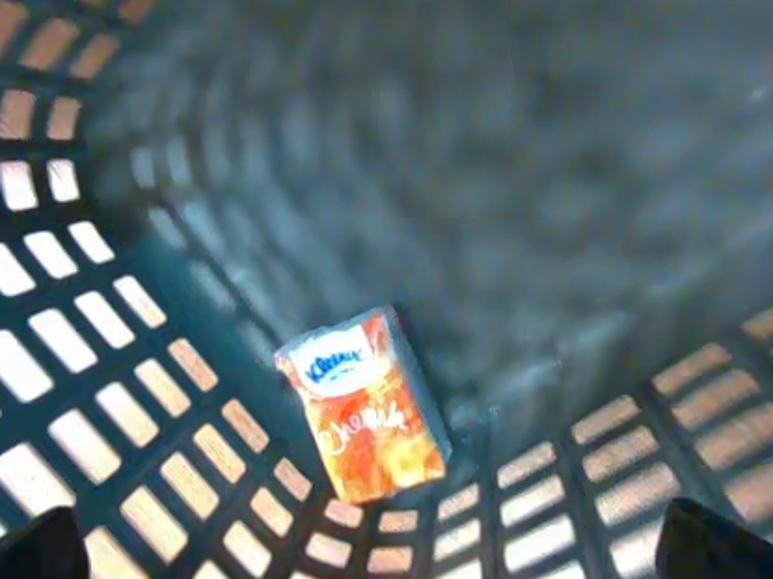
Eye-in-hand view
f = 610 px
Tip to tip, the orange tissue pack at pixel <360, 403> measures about 76 mm.
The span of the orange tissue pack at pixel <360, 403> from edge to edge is 52 mm.
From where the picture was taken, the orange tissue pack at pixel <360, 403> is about 251 mm away.
